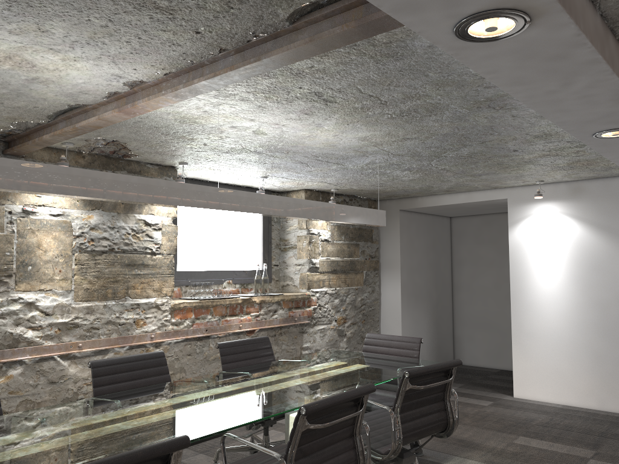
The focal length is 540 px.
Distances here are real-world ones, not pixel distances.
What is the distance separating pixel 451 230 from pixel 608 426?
343cm

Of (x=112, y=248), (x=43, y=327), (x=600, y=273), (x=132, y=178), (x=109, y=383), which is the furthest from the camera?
(x=600, y=273)

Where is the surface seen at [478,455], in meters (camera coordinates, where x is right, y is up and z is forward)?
(1.19, -1.58, 3.78)

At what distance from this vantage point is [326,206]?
3.33 m

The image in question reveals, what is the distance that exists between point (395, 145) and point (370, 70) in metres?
1.43

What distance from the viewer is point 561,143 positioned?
358cm

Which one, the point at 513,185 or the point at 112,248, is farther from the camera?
the point at 513,185

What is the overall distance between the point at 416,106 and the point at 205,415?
70.3 inches

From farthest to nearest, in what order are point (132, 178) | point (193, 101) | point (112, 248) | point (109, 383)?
point (112, 248) → point (109, 383) → point (193, 101) → point (132, 178)

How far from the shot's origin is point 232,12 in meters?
1.70

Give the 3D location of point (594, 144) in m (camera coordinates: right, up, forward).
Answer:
(1.60, 0.49, 3.00)

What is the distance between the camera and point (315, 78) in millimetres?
2311

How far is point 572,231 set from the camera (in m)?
5.15

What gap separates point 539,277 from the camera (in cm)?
533

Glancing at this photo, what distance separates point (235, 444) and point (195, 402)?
5.67 feet

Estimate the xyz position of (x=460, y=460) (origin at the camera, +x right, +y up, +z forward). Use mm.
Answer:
(1045, -1575, 3701)

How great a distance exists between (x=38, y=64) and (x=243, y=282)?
3.42m

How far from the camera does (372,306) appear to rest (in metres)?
6.36

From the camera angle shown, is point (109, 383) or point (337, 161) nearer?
point (109, 383)

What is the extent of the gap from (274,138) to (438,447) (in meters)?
2.54

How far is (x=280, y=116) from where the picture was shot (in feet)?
9.44

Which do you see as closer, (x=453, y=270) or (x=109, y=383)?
(x=109, y=383)

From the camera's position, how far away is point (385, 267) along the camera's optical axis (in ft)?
21.3
